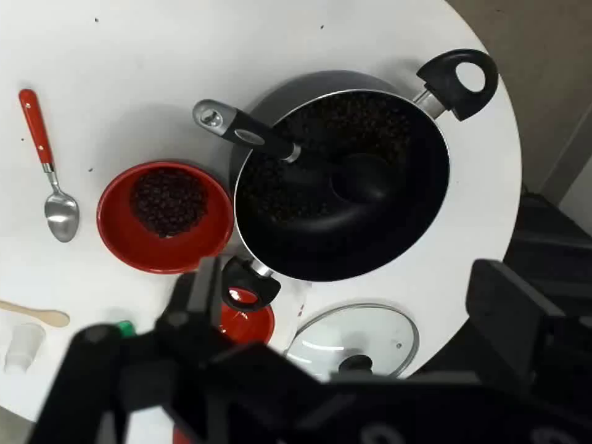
[INFO] the spot at <335, 395> camera range: 8.3 centimetres
[INFO] straight-line distance the spot at <439, 71> to the spot at <587, 263>: 99.3 centimetres
[INFO] sensor-to-spot at <439, 71> distance: 48.8 centimetres
[INFO] the spot at <353, 256> depth: 59.5 centimetres
